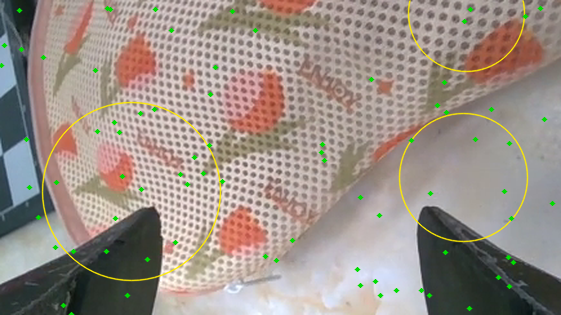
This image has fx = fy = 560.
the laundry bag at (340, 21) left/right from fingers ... 0.6 inches right
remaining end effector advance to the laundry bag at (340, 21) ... 2.2 inches
